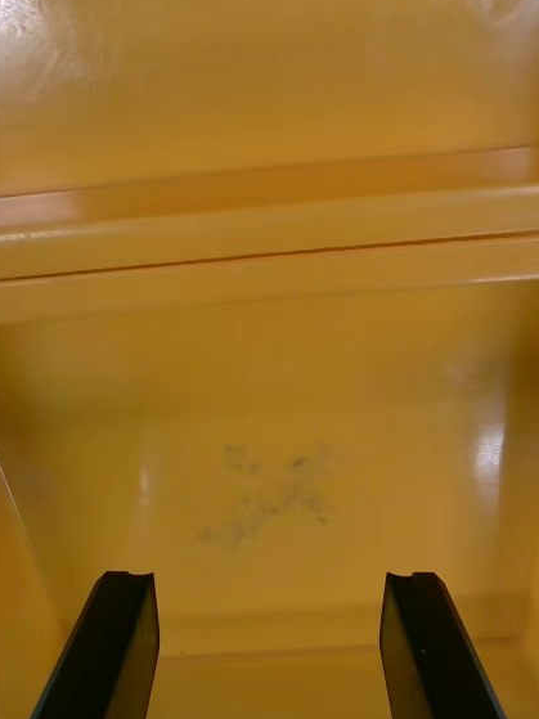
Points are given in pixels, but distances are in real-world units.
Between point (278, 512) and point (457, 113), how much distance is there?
0.22 metres

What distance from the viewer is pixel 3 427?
0.26 meters

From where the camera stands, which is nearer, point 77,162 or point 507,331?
point 77,162

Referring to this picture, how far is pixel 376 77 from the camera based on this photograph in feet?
0.63

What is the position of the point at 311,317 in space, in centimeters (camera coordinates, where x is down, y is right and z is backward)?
(-2.0, 2.0, -23.7)

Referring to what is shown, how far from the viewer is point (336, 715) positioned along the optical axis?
30.7 cm

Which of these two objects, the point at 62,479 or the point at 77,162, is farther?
the point at 62,479

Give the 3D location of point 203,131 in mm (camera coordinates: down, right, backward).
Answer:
(-92, -26, -201)

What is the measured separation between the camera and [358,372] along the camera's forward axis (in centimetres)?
25.0

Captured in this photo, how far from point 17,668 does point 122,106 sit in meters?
0.30

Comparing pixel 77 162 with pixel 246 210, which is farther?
pixel 77 162

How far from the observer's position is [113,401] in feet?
0.84

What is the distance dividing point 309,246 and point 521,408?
16.7 centimetres

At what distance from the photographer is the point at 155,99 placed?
196 millimetres

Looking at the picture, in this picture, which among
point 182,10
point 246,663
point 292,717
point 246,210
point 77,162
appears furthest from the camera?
point 246,663

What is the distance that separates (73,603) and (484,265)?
310 mm

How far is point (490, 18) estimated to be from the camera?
0.18 metres

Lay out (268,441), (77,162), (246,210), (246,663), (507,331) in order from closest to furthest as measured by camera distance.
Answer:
(246,210)
(77,162)
(507,331)
(268,441)
(246,663)

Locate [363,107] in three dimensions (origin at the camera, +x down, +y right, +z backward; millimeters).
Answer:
(-100, 37, -197)

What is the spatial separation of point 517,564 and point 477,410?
117mm

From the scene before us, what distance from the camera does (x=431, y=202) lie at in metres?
0.15

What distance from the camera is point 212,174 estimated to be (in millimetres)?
208

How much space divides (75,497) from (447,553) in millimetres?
218
